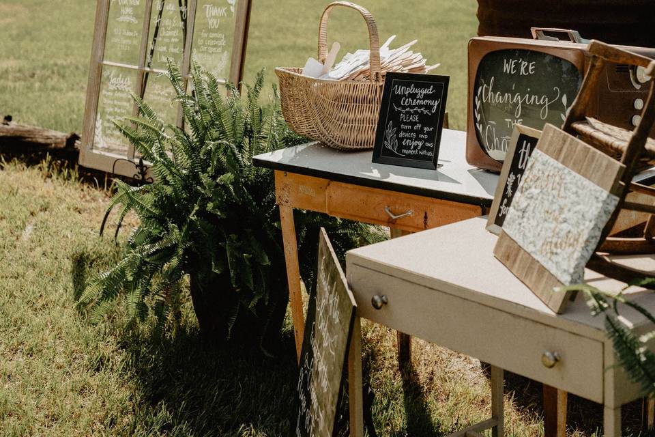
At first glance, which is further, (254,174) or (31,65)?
(31,65)

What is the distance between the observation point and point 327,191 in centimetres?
203

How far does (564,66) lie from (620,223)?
0.42 metres

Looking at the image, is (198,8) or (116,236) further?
(198,8)

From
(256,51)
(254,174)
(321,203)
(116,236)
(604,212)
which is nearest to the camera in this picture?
(604,212)

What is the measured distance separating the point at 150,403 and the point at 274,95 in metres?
1.29

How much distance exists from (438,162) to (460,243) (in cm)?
57

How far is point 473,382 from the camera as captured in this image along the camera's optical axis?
8.96 ft

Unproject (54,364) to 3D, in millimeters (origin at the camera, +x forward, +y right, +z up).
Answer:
(2639, -1023, -547)

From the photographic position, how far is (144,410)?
2.39 meters

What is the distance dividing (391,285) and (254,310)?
3.90ft

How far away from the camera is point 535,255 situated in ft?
4.19

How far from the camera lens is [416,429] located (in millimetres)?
2361

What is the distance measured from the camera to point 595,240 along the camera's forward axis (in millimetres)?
1131

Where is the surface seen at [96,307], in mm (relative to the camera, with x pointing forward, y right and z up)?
(2652, -871, -336)

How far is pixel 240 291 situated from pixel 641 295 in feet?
5.21

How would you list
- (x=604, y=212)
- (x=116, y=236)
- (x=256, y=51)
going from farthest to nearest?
(x=256, y=51) → (x=116, y=236) → (x=604, y=212)

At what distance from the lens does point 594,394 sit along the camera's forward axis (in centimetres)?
117

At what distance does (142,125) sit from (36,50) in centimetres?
657

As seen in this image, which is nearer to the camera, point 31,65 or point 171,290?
point 171,290

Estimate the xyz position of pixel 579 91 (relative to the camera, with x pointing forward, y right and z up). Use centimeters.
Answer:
(138, 50, 25)

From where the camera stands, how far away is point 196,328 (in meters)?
2.92

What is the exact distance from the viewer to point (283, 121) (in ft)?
8.96
